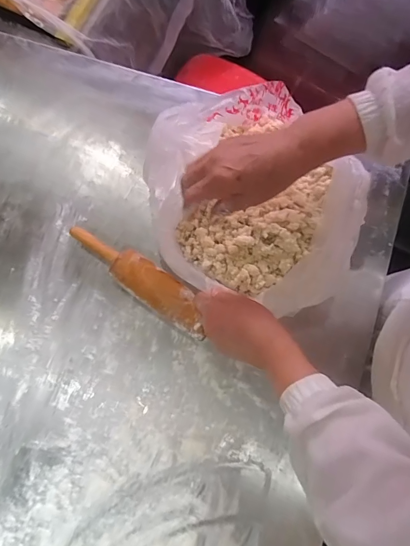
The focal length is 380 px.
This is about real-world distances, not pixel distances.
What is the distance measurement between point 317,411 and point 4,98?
0.70 meters

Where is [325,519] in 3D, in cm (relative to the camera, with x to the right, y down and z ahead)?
(9.5, 19.1, 31.2)

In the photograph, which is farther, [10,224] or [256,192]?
[10,224]

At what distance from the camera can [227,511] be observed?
0.54m

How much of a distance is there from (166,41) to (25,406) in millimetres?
778

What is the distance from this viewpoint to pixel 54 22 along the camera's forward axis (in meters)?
0.65

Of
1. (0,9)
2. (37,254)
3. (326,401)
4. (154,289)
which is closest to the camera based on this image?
(326,401)

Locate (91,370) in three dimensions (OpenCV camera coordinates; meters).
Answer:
(-0.165, 0.140, 0.577)

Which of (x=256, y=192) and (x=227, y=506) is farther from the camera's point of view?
(x=227, y=506)

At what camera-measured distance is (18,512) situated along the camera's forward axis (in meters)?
0.56

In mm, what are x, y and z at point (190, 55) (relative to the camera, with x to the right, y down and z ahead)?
(-41, -603, 982)

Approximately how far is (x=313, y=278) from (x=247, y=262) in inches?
3.62

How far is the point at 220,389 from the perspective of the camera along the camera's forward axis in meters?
0.56

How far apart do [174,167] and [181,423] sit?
36.2 centimetres

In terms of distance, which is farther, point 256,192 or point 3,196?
point 3,196

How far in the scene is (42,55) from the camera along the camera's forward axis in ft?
2.12

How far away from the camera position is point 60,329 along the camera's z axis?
1.924ft

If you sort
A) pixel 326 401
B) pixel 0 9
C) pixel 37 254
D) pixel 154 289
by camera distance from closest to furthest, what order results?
1. pixel 326 401
2. pixel 154 289
3. pixel 37 254
4. pixel 0 9

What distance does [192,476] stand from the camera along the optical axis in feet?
1.80

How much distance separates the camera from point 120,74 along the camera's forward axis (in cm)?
63.6

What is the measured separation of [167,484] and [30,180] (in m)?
0.52

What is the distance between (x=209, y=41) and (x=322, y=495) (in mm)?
1000

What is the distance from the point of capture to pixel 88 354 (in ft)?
1.90
